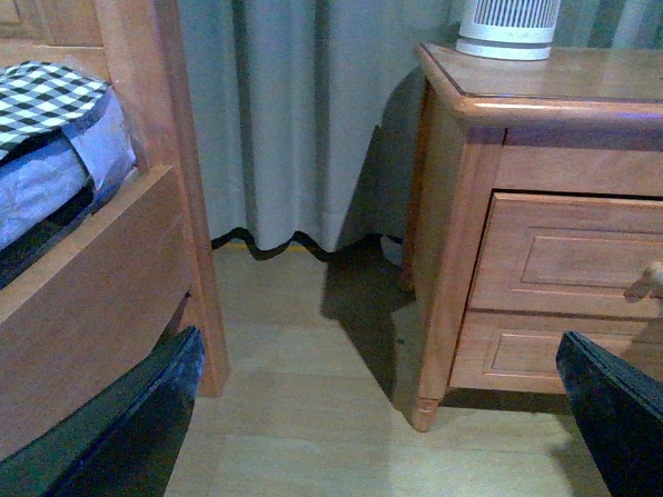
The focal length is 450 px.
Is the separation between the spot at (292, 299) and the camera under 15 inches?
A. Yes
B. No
B
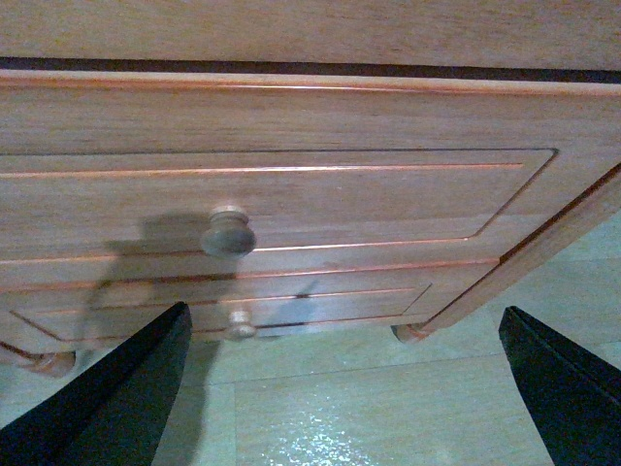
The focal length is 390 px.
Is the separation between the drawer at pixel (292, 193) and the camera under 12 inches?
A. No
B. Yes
B
